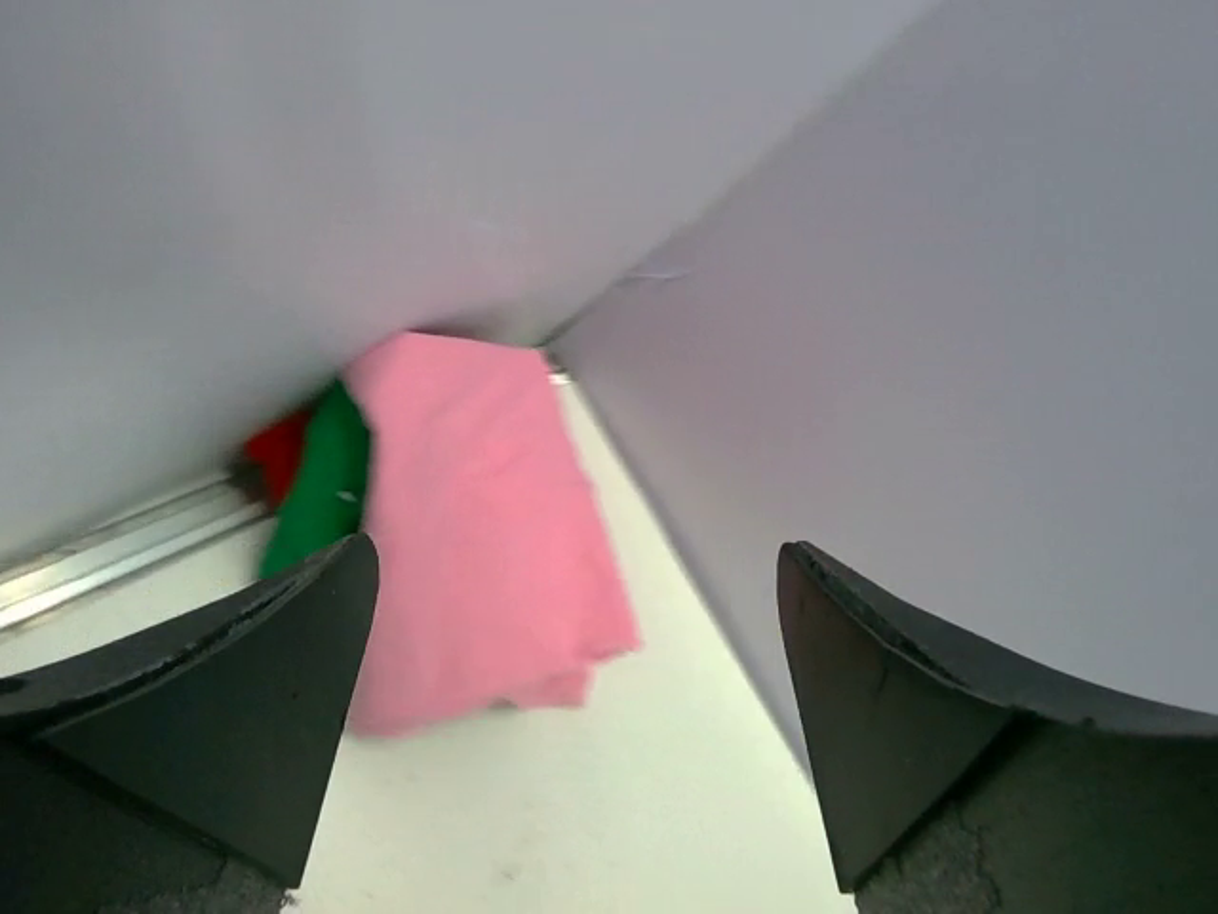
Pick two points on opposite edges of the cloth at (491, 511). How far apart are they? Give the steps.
True size ≈ 22.7 cm
Endpoints: (491, 345), (493, 703)
Size in the image = √((493 − 491)² + (703 − 345)²) = 358 px
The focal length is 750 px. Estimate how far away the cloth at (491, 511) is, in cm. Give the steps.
Distance from the camera = focal length × true size ÷ size in the image = 750 × 22.7 ÷ 358 = 47.6 cm
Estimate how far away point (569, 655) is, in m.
0.47
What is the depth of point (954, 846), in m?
0.07
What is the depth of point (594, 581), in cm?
49.4
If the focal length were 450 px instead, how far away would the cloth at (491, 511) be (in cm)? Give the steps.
Distance from the camera = focal length × true size ÷ size in the image = 450 × 22.7 ÷ 358 = 28.5 cm
